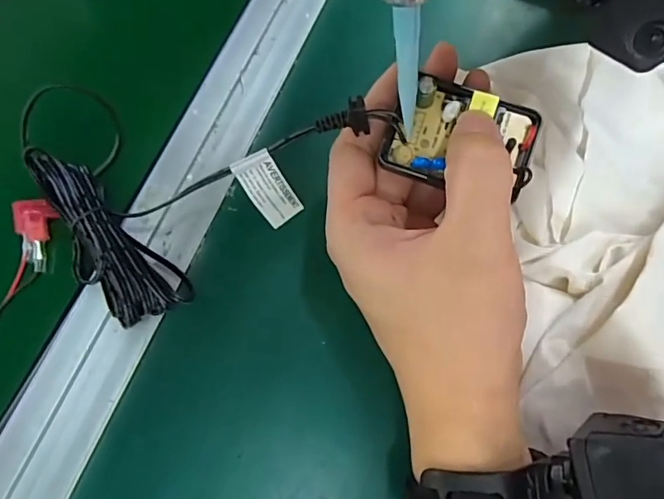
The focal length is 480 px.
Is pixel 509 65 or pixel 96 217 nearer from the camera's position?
pixel 96 217

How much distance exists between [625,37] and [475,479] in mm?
156

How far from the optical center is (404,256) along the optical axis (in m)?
0.17

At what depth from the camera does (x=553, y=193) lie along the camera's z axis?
9.36 inches

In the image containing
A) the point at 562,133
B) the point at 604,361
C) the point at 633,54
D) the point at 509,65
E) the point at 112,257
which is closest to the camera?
the point at 633,54

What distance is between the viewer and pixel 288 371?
0.62 metres

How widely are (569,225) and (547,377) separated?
0.248 feet

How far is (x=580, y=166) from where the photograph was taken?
23.7 centimetres

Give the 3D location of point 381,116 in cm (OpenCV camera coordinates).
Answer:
(2.1, -5.5, 19.9)

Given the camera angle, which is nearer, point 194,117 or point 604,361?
point 604,361

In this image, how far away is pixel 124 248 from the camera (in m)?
0.22

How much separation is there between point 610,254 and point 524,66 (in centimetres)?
11.3

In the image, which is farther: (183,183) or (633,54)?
(183,183)

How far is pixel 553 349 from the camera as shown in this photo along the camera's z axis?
8.43 inches

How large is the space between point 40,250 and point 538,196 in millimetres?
248

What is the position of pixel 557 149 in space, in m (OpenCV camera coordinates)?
(0.111, -0.049, 0.238)

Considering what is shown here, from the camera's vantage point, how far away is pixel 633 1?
0.514 feet

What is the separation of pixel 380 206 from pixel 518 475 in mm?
110

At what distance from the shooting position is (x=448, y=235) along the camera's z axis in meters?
0.17

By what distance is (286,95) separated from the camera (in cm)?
27.0

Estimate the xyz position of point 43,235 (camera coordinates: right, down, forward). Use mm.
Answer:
(-143, -7, 239)

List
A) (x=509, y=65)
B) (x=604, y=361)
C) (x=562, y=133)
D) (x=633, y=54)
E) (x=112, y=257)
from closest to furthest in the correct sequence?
(x=633, y=54) < (x=604, y=361) < (x=112, y=257) < (x=562, y=133) < (x=509, y=65)

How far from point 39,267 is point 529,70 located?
0.28 meters
